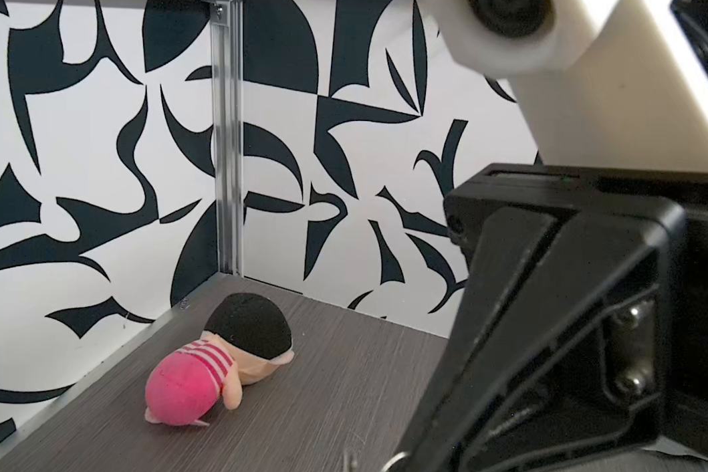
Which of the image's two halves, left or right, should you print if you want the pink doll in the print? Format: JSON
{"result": "left"}
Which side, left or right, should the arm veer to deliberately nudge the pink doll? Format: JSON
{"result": "left"}
